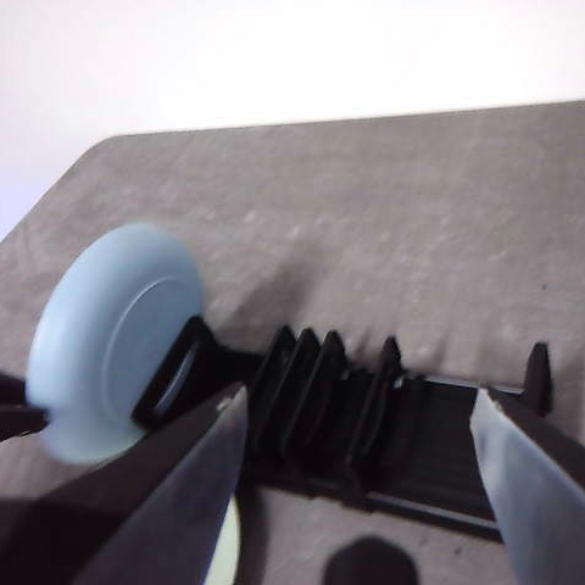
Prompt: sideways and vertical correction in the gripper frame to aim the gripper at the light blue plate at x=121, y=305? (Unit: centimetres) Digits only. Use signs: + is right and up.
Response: -17.1, -7.9

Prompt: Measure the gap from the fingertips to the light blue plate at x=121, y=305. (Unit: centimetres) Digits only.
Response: 31.1

